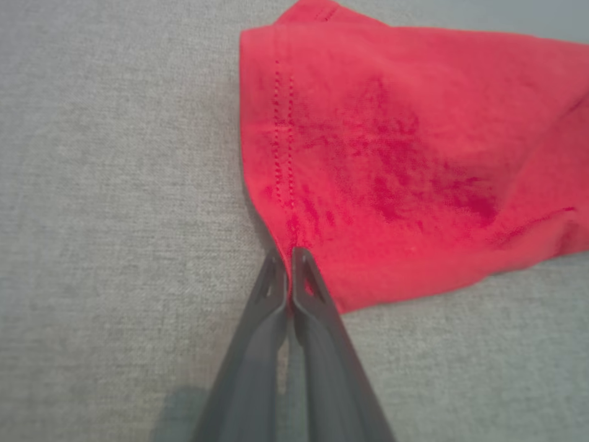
Input: Farther one, the spot at [237, 349] or the stitched red hem at [282, 183]?
Output: stitched red hem at [282, 183]
Input: Determine whether the spot at [65, 35] is located at a distance greater than 3 inches from the camera. Yes or no?
Output: yes
Input: What is the distance between the camera and the spot at [376, 348] (inches)?
Output: 3.7
Input: Which lies at the greater depth: the spot at [133, 297] or the spot at [189, 51]?
Output: spot at [189, 51]
Input: Is the spot at [26, 325] more distant from the camera than 5 inches? Yes or no?
Output: no
Input: Estimate the distance between the camera and the spot at [251, 121]. Use inches.
Output: 4.4
